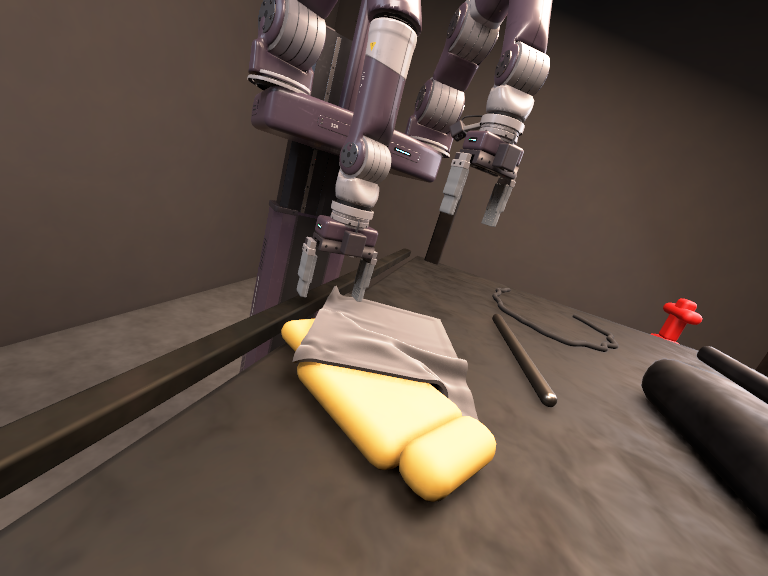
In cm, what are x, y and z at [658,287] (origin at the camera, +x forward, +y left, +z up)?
(247.4, -206.3, 0.4)

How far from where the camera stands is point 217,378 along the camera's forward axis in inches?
60.38

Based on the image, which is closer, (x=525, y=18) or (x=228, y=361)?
(x=228, y=361)

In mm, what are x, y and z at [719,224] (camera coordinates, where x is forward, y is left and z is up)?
(2298, -2342, 443)

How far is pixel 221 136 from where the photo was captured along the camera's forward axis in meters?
2.017

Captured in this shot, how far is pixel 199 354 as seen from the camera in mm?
352

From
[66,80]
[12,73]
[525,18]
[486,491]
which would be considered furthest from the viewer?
[66,80]

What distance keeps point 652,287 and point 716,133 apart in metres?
1.086

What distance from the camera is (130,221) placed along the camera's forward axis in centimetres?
166.7

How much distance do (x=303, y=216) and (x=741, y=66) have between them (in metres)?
3.019

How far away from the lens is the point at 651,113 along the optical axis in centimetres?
227.2

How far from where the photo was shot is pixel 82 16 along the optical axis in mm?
1230

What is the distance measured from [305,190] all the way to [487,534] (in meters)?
0.862

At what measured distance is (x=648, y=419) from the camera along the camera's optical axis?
1.771ft

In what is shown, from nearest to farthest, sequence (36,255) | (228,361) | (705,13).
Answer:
(228,361), (36,255), (705,13)

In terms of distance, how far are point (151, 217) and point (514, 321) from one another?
1.887 metres

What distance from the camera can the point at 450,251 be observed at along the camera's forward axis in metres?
2.832

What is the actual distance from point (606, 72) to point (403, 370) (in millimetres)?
2918

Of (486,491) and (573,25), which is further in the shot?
(573,25)

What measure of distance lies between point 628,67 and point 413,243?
6.284 feet

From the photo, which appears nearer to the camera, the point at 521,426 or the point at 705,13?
the point at 521,426

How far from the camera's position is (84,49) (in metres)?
1.268

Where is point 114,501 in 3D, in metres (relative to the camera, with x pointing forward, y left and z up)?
(0.207, 0.170, -0.134)
